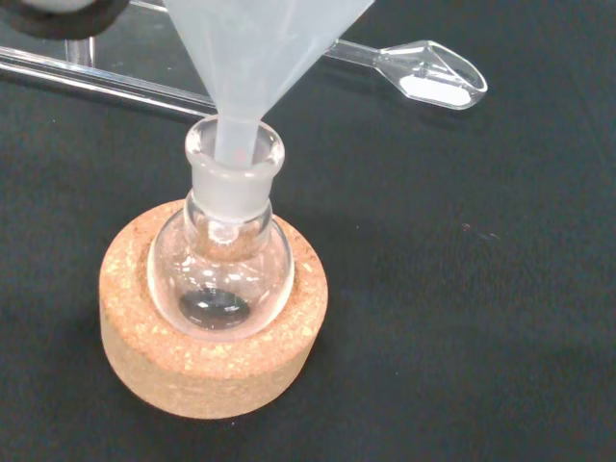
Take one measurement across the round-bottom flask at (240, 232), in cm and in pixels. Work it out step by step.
True size ≈ 4.0 cm
Edge pixels: (168, 222), (286, 239)
Size in the image = sqrt((286 - 168)^2 + (239 - 222)^2) = 119 px
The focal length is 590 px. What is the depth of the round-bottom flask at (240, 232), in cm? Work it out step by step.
Distance from the camera = focal length * true size / size in the image = 590 * 4.0 / 119 = 19.8 cm
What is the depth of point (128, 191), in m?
0.26
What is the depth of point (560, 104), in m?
0.41
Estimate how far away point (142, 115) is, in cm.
29.7
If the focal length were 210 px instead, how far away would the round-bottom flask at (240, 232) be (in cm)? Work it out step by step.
Distance from the camera = focal length * true size / size in the image = 210 * 4.0 / 119 = 7.1 cm
